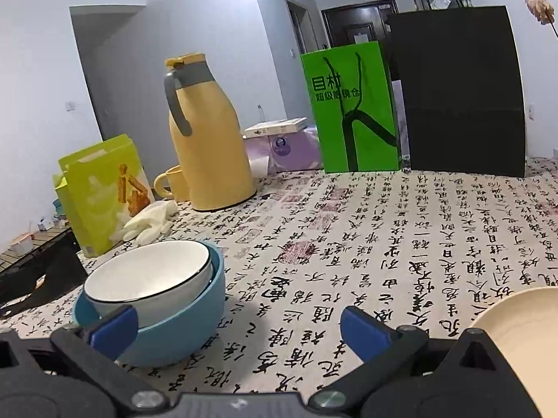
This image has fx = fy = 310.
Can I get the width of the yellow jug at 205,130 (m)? 0.139
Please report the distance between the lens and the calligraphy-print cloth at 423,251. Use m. 0.327
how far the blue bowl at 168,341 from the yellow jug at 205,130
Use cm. 44.4
